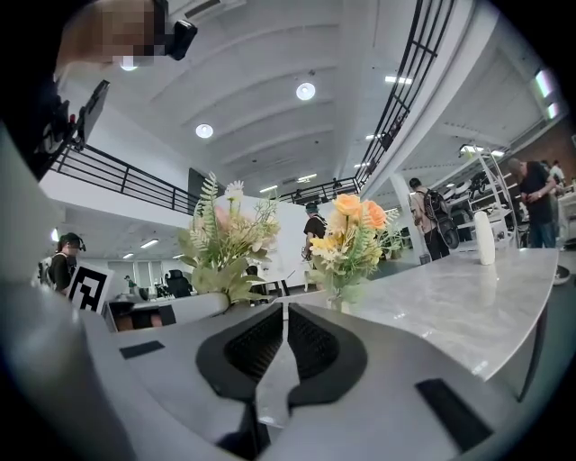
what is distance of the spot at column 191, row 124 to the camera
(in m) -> I'd say 3.22 metres.
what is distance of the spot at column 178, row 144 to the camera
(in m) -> I'd say 3.62 metres.
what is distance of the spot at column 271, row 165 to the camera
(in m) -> I'd say 6.38 metres.
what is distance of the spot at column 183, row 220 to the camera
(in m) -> I'd say 3.37 metres.
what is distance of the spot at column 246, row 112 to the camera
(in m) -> I'd say 3.56 metres.
